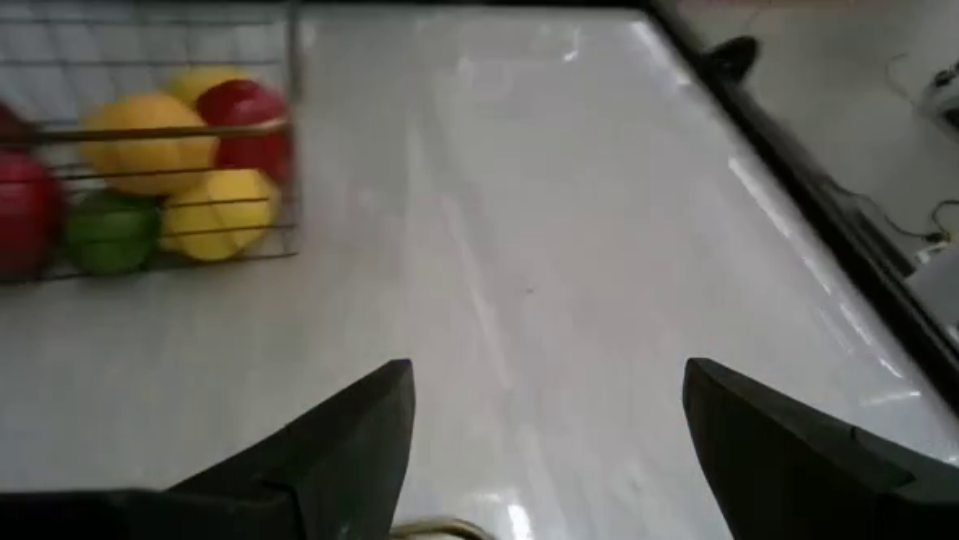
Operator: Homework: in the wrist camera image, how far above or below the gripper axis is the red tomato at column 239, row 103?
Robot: Just 53 mm up.
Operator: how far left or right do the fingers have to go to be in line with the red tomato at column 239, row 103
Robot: I'd say 187 mm to the left.
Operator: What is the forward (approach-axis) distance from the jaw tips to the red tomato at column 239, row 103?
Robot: 277 mm forward.
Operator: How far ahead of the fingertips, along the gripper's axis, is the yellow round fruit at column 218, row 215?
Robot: Around 223 mm to go.
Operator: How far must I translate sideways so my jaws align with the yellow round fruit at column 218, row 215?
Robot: Looks like 185 mm to the left.
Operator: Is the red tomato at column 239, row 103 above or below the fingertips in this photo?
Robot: In the photo, the red tomato at column 239, row 103 is above the fingertips.
